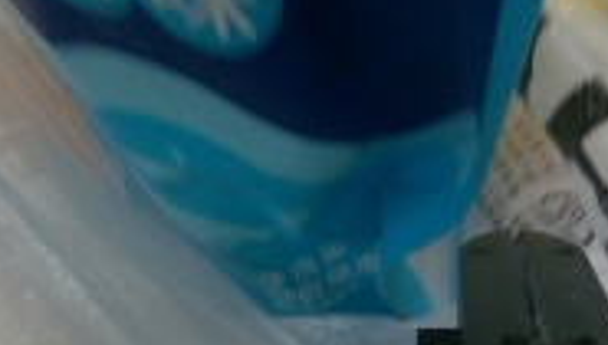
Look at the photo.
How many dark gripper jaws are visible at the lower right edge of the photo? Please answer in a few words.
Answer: Two, side by side
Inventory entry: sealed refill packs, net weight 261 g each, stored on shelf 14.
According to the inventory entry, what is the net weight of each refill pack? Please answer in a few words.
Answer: 261 g
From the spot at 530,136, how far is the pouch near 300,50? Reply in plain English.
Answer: 65 millimeters or so.
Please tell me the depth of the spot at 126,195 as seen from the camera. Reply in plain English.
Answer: Looks like 187 millimeters.
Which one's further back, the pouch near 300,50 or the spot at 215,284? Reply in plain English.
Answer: My answer is the spot at 215,284.
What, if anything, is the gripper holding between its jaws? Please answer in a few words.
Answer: Nothing; the jaws appear closed
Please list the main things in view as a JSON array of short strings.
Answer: ["blue packet with pale printed characters", "dark gripper jaws", "translucent plastic", "pale item with dark printed markings"]
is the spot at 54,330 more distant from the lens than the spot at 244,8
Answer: Yes.
